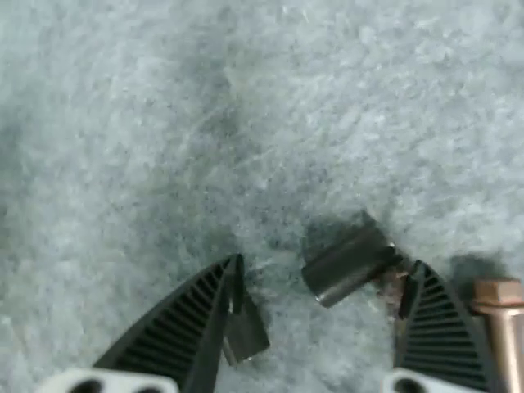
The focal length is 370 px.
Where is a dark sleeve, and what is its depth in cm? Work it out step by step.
Pixel: (348, 260)
Edges: (308, 288), (385, 239)
Size in the image = √((385 − 308)² + (288 − 239)²) = 91 px
Real size ≈ 3.2 cm
Depth = focal length × real size / size in the image = 370 × 3.2 / 91 = 13.0 cm
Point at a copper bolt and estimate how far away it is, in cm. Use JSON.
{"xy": [494, 315], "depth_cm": 11.4}
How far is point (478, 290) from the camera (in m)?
0.119
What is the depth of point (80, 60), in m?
0.200
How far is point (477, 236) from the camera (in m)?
0.128
